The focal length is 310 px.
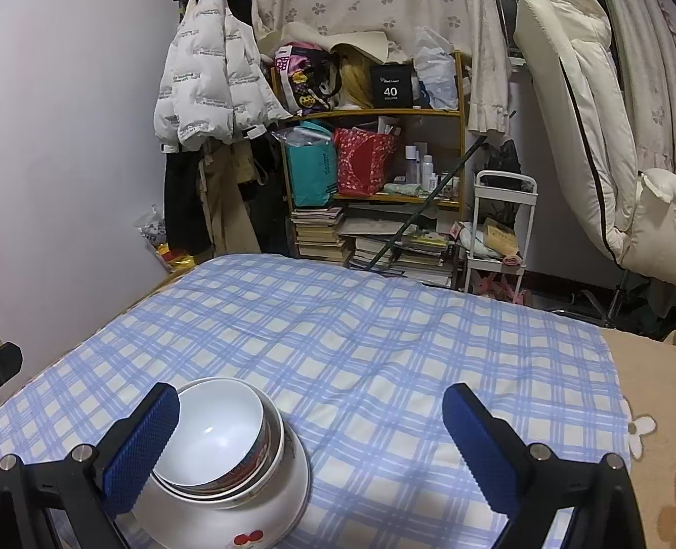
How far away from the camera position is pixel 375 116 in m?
1.03

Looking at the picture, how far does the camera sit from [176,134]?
34.95 inches

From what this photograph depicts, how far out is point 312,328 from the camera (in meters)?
0.45

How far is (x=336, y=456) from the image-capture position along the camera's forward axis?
0.28 meters

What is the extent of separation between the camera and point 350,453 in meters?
0.28

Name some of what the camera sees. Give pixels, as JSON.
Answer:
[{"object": "beige flowered blanket", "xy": [666, 441]}]

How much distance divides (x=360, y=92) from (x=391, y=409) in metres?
1.06

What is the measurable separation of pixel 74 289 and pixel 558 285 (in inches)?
83.31

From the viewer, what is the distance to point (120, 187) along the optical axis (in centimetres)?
106.7

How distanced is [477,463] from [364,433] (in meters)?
0.26

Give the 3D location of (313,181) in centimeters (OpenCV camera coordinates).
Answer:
(-8.7, -34.8, 112.7)

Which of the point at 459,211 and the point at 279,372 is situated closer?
the point at 279,372

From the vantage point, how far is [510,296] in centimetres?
115.4

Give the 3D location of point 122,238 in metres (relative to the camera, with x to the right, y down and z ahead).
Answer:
(-0.926, -0.174, 1.119)

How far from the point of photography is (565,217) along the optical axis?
1.08 metres

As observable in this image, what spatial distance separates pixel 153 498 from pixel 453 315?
471 mm

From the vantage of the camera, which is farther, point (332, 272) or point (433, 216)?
point (433, 216)

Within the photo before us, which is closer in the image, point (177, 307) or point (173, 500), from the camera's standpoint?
point (173, 500)
